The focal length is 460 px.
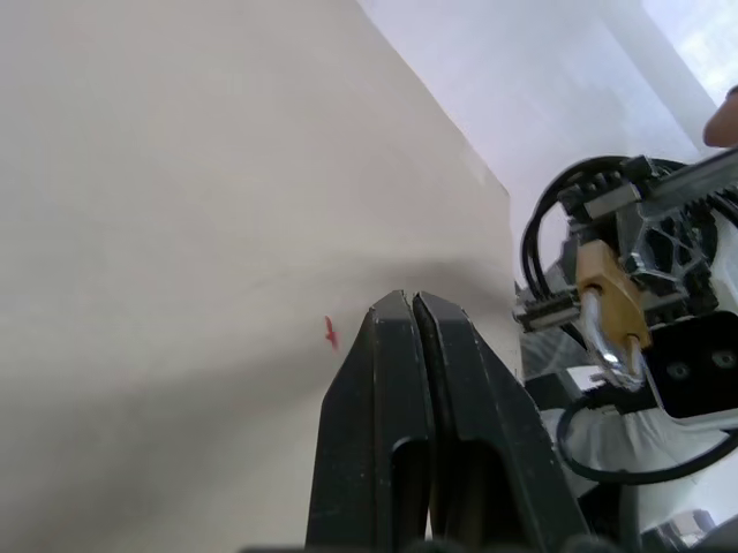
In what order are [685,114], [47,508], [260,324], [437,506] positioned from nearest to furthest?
[437,506] → [47,508] → [260,324] → [685,114]

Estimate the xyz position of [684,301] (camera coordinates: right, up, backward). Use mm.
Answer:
(118, -9, -168)

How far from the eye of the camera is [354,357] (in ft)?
0.239

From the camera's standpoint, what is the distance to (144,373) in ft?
0.425

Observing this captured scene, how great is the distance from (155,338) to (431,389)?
10.2cm

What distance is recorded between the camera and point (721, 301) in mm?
176

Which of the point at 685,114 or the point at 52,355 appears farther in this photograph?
the point at 685,114

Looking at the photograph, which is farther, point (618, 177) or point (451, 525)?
point (618, 177)

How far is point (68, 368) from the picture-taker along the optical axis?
0.115 m

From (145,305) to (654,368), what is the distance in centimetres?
19.8

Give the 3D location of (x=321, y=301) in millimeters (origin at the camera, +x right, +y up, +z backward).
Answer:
(-22, -11, -211)

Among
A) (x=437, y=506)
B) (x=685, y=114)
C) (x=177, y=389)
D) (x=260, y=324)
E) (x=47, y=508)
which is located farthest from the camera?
(x=685, y=114)

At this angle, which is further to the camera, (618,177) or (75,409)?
(618,177)

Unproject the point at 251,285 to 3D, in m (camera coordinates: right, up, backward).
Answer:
(-0.046, -0.003, -0.182)

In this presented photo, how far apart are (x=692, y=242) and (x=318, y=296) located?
0.147 metres

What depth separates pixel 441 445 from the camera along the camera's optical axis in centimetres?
6.2

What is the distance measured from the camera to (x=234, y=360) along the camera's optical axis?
0.509 ft

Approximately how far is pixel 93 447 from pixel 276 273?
10.1 centimetres

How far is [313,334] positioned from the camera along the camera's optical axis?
0.193 metres

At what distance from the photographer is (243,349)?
0.527ft

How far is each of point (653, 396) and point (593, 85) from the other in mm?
615

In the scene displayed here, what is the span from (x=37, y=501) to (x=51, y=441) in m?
0.013

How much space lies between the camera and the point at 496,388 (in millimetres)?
66
